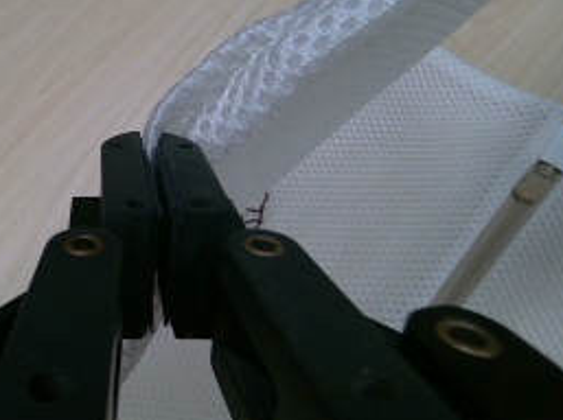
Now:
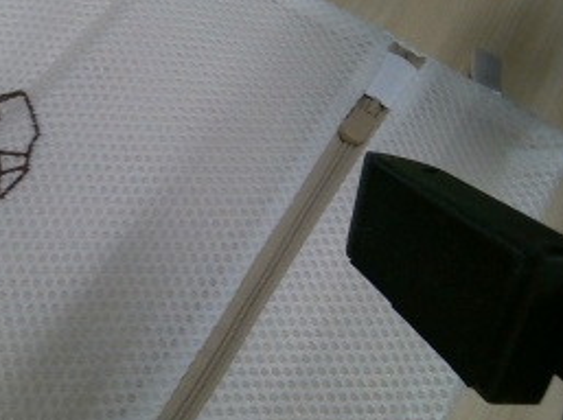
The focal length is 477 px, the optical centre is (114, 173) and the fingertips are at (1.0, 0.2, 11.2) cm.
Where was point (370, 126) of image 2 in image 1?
[545, 187]
